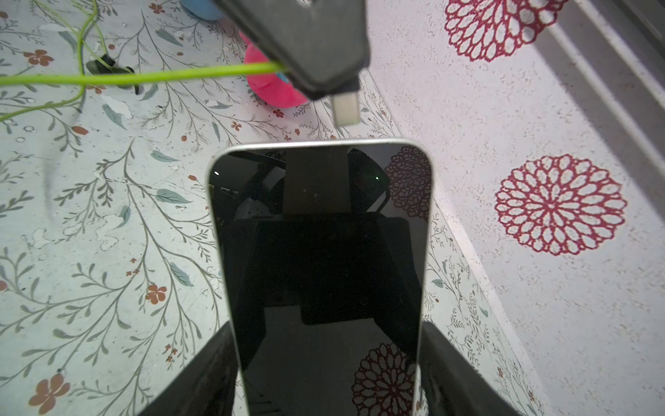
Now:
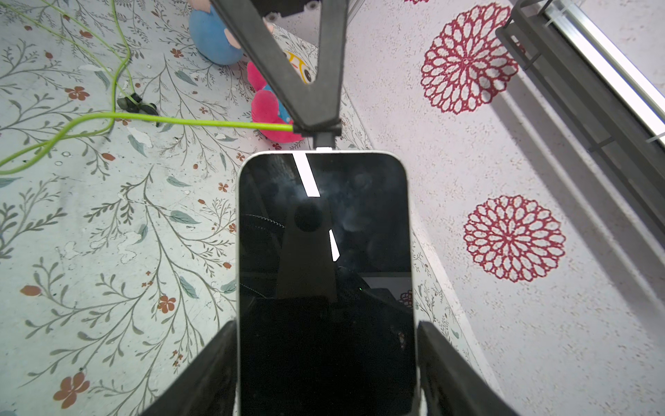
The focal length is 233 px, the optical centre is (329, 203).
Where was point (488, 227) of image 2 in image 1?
[526, 194]
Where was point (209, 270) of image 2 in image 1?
[204, 255]
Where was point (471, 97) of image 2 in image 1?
[508, 37]
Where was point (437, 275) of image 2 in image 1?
[463, 250]
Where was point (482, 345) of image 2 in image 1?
[513, 323]
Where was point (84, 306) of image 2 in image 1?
[60, 301]
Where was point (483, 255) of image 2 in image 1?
[518, 226]
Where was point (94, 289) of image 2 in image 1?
[70, 281]
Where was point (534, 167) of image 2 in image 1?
[590, 118]
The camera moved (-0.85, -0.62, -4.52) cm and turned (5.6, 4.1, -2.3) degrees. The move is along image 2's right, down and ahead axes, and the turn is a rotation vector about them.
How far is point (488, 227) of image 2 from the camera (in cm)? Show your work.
Match in image 1: (526, 194)
Lens distortion: small
Without the rotation = (526, 194) rotated by (-5.6, -4.1, 2.3) degrees = (499, 224)
Parallax in x = 499 - 488 = 11 px
Pixels from centre = 499 - 329 = 170 px
Depth = (focal length · move right - pixels from centre · move ahead) / parallax = (233 · (-0.85) - 170 · (-4.52)) / 11 = (-198.05 - (-768.4)) / 11 = 570.35 / 11 = 51.9 cm
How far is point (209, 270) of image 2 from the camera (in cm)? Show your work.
Match in image 1: (204, 255)
Lens distortion: small
Without the rotation = (204, 255) rotated by (-5.6, -4.1, 2.3) degrees = (175, 277)
Parallax in x = 175 - 209 = -34 px
Pixels from centre = 175 - 329 = -154 px
Depth = (focal length · move right - pixels from centre · move ahead) / parallax = (233 · (-0.85) - (-154) · (-4.52)) / (-34) = (-198.05 - 696.08) / (-34) = -894.13 / (-34) = 26.3 cm
